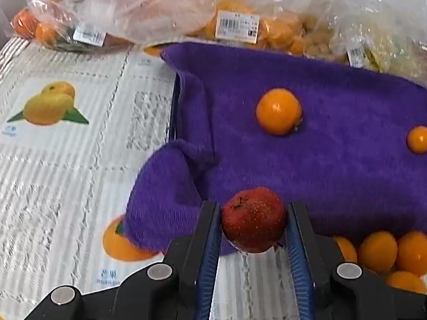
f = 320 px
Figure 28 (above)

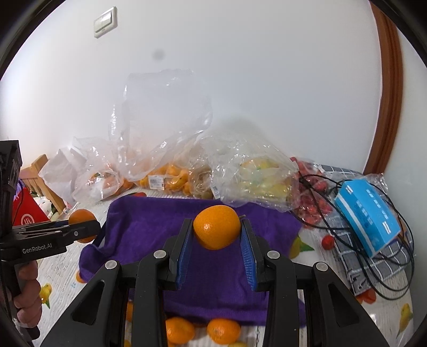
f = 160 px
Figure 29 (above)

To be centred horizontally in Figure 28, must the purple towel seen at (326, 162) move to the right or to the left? Left
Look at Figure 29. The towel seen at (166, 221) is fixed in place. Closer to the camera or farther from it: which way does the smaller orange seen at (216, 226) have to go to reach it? Farther
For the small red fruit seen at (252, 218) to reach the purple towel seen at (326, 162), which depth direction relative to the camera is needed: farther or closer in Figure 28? Farther
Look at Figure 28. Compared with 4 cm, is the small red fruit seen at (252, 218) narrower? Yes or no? Yes
